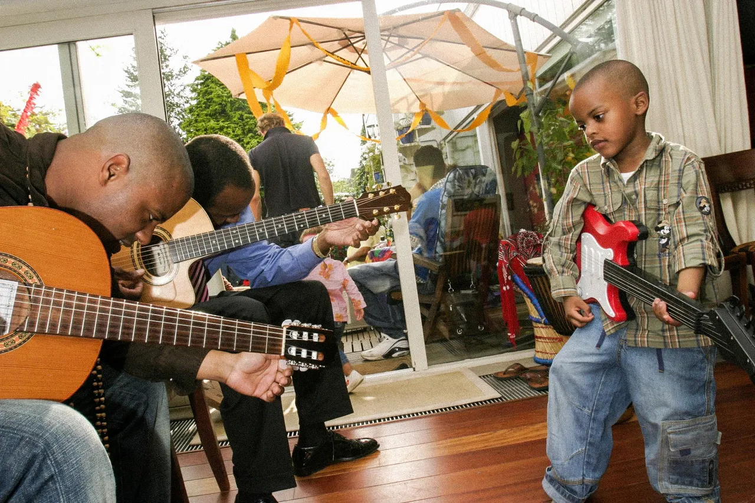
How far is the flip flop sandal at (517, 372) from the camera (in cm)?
278.7
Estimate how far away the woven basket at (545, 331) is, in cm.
276.2
